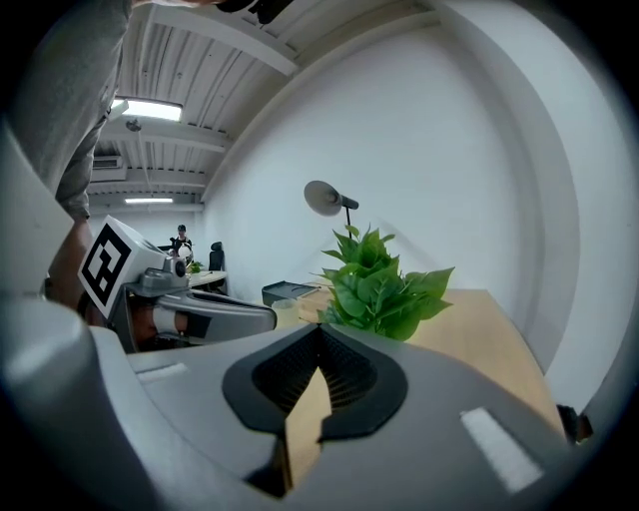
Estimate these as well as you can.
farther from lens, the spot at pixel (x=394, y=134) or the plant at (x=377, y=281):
spot at pixel (x=394, y=134)
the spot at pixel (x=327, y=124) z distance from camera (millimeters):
878
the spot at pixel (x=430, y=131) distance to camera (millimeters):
525
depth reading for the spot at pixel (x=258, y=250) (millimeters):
1608
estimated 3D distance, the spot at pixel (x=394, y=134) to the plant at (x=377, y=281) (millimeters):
874
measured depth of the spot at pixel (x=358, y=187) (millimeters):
820
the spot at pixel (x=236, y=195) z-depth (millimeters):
1891
